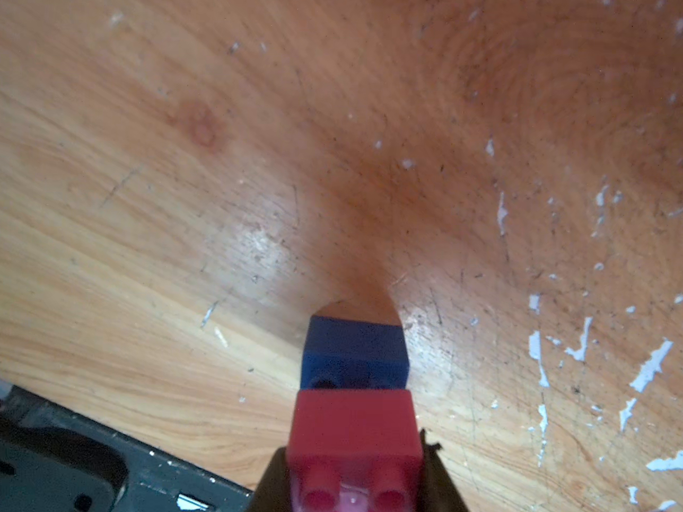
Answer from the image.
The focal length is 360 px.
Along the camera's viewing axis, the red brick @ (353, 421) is 8 centimeters out.
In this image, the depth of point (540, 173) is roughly 10 centimeters.
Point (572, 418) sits 13 centimeters from the camera.
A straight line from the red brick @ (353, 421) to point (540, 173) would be 8 centimeters long.
